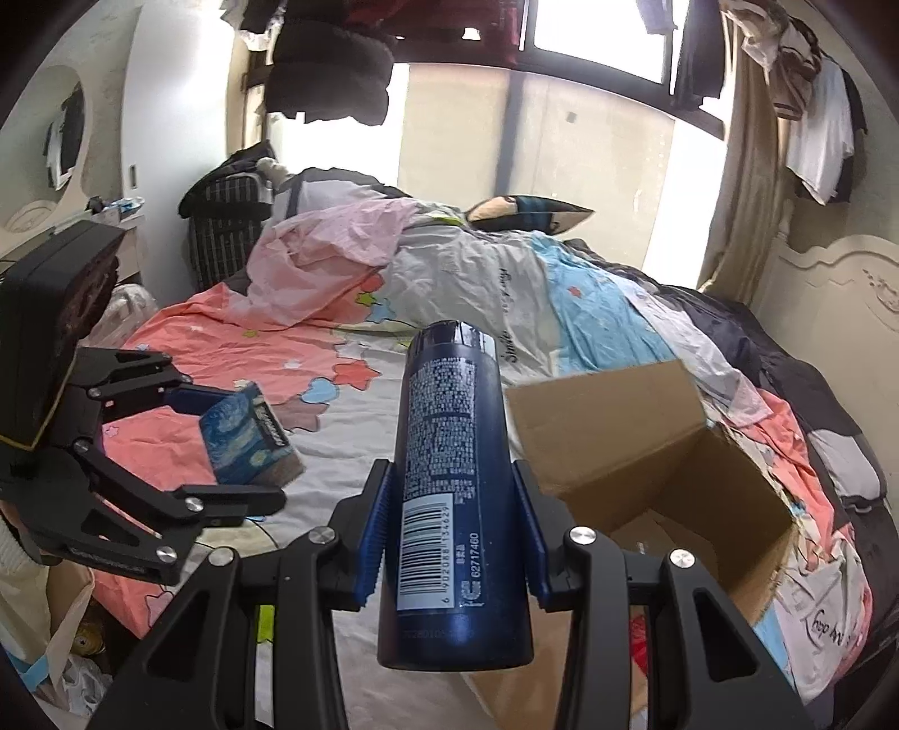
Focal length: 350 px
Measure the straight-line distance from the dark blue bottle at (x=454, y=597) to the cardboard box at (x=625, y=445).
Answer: 22 centimetres
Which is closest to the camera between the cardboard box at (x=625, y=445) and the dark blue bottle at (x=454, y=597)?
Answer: The dark blue bottle
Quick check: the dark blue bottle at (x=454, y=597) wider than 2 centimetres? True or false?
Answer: True
